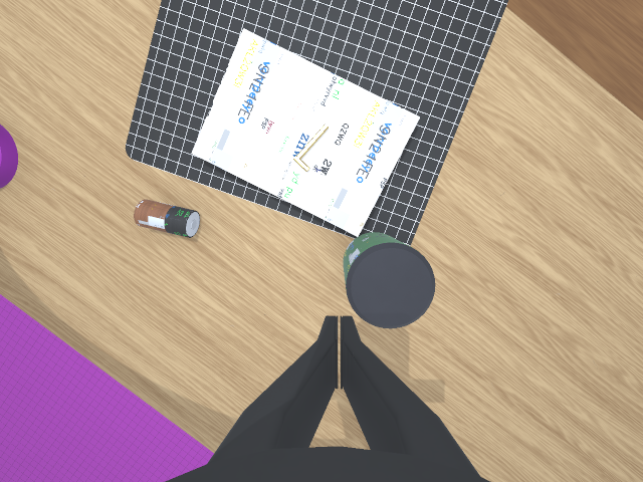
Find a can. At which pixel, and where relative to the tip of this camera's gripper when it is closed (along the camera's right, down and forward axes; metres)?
(387, 280), offset (0.045, -0.014, 0.091)

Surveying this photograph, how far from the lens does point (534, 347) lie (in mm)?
338

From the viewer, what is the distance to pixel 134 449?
4.277 feet

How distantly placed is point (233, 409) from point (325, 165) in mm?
338

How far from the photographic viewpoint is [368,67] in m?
0.311

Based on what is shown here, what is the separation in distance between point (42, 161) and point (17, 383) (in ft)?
5.342

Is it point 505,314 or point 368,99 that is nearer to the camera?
point 368,99

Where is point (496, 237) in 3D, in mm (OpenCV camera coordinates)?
(206, -4, 326)

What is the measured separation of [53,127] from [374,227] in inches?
16.15

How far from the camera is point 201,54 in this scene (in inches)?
12.57

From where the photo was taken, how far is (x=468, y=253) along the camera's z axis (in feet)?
1.082

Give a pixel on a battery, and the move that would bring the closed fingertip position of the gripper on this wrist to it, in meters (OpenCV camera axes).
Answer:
(167, 218), offset (-0.182, -0.072, 0.175)

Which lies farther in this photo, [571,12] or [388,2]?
[571,12]

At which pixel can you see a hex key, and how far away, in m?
(308, 147), 0.297 m

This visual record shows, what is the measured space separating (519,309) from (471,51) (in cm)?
30.2

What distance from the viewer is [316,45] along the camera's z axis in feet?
1.022

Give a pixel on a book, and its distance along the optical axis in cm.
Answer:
(286, 116), 30.0 cm

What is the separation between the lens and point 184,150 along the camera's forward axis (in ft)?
1.092

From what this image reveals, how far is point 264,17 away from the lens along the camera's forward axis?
12.25 inches

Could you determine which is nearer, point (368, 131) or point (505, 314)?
point (368, 131)

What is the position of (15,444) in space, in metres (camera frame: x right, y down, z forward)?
(-1.477, 0.982, 1.335)
